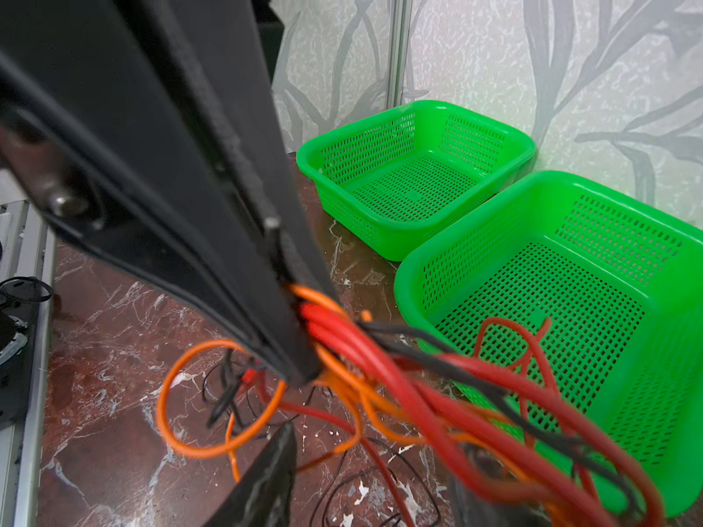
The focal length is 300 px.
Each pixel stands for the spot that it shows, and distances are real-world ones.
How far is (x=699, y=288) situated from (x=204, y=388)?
0.587 meters

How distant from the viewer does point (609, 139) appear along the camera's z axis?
0.419m

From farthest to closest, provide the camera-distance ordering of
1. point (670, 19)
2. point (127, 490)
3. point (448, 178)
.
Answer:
point (448, 178)
point (670, 19)
point (127, 490)

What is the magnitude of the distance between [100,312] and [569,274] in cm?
64.5

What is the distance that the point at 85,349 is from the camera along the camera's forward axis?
364 millimetres

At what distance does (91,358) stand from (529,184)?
0.597m

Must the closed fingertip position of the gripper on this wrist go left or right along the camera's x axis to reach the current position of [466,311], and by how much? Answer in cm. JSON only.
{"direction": "right", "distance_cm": 14.8}

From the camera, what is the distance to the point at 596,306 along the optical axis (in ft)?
1.257

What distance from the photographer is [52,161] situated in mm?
66

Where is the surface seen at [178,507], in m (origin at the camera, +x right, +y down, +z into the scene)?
(-0.148, 0.197, 0.263)

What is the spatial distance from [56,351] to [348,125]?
1.637 feet

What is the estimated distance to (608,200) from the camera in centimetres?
39.8

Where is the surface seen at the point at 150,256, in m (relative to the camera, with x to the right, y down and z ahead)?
(-0.050, -0.002, 0.078)

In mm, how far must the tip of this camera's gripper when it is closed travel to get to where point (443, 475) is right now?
238

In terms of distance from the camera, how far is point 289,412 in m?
0.311

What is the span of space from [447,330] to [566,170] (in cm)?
35.2

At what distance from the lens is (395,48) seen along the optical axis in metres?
0.692

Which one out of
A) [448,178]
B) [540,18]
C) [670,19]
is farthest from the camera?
[448,178]

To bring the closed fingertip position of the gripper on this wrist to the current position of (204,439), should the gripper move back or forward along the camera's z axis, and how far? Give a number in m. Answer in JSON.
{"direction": "forward", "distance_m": 0.204}

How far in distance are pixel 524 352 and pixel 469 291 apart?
0.322 ft

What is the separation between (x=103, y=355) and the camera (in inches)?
14.13

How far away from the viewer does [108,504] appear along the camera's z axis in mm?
267

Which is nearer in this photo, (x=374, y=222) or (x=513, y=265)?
(x=374, y=222)

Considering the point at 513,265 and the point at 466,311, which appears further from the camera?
the point at 513,265

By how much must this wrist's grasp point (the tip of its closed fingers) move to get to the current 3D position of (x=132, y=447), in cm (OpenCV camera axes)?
(-21.2, 11.4, 20.1)

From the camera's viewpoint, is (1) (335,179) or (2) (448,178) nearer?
(1) (335,179)

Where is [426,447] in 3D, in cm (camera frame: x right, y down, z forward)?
(7.5, 17.0, 28.7)
